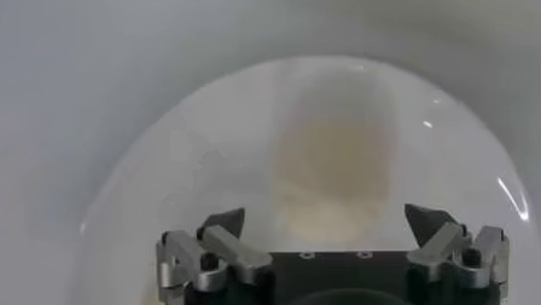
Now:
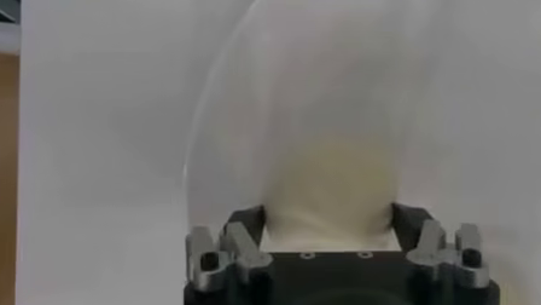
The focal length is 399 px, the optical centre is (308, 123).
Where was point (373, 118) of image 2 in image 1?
[252, 225]
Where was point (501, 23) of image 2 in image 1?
[365, 150]
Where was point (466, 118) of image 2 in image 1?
[334, 228]
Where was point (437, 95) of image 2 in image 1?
[309, 207]
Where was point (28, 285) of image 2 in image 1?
out of view
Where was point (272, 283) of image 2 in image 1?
on the gripper
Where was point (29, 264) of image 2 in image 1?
out of view
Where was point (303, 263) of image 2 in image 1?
on the gripper
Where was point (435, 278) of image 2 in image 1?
on the gripper
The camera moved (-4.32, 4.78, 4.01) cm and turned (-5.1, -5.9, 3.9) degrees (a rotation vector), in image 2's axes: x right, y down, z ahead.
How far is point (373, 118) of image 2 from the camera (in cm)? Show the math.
In image 1: (252, 225)
Lens distortion: small
With the camera's turn undone = (252, 225) rotated by (5.1, 5.9, -3.9) degrees = (300, 189)
Parallax in x = 300 - 373 = -73 px
Pixels from centre = 300 - 308 = -8 px
Depth = (focal length * move right - pixels from centre * move ahead) / parallax = (399 * (-4.32) - (-8) * 4.01) / (-73) = (-1723.68 - (-32.08)) / (-73) = -1691.6 / (-73) = 23.2 cm
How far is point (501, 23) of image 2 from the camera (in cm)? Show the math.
In image 1: (365, 150)
Lens distortion: small
With the camera's turn undone = (365, 150) rotated by (5.1, 5.9, -3.9) degrees = (408, 109)
Parallax in x = 408 - 501 = -93 px
Pixels from centre = 408 - 308 = 100 px
Depth = (focal length * move right - pixels from centre * move ahead) / parallax = (399 * (-4.32) - 100 * 4.01) / (-93) = (-1723.68 - 401) / (-93) = -2124.68 / (-93) = 22.8 cm
